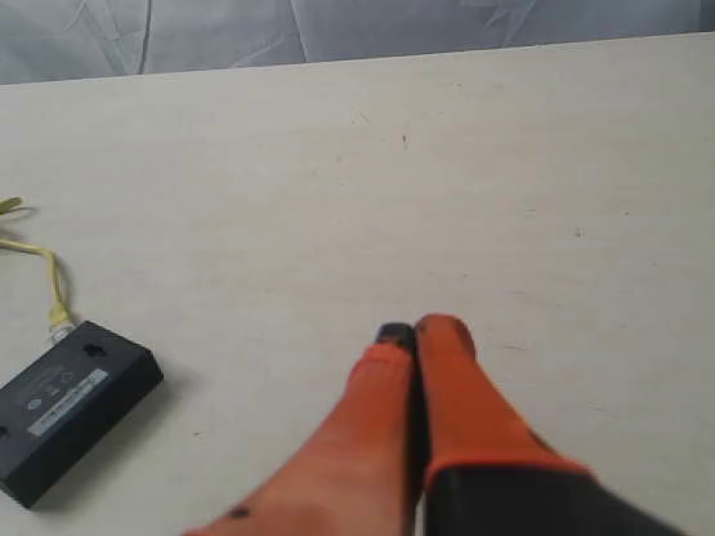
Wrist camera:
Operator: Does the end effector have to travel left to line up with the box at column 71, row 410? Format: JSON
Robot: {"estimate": true}
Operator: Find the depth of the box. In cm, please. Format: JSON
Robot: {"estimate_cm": 31.5}
